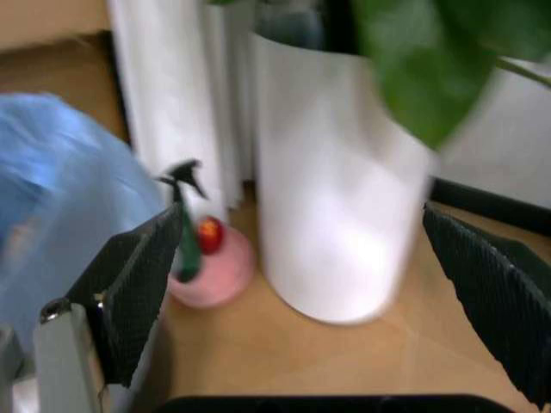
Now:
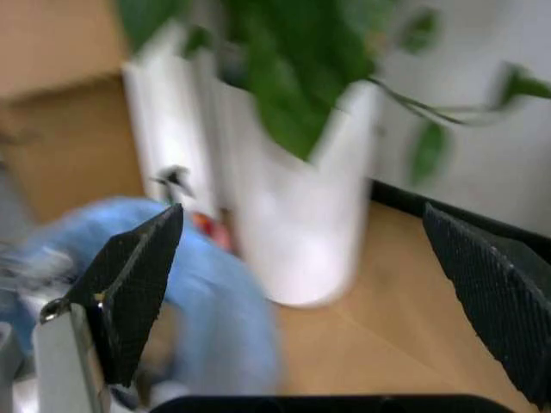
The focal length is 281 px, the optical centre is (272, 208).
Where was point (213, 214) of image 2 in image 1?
[222, 216]
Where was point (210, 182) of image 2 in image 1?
[222, 178]
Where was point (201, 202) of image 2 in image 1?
[212, 203]
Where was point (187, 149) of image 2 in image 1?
[196, 136]
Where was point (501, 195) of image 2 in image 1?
[546, 180]
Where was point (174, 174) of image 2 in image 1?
[188, 170]
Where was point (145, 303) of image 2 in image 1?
on the gripper
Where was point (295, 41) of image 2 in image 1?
out of view
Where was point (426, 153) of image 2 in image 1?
out of view
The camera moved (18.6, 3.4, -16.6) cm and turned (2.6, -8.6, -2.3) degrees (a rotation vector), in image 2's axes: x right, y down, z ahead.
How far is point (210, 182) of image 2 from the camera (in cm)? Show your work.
In image 1: (222, 178)
Lens distortion: small, but non-square pixels can throw off triangulation
Depth ≈ 91.6 cm
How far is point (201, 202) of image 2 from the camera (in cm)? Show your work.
In image 1: (212, 203)
Lens distortion: small
With the camera's turn undone = (212, 203) rotated by (-2.6, 8.6, 2.3) degrees = (255, 214)
Shift in x = 255 − 201 = 54 px
Pixels from centre = 255 − 272 = -17 px
Depth = (focal length × move right − pixels from centre × move ahead) / shift = (281 × 18.6 − (-17) × (-16.6)) / 54 = (5226.6 − 282.2) / 54 = 4944.4 / 54 = 91.6 cm
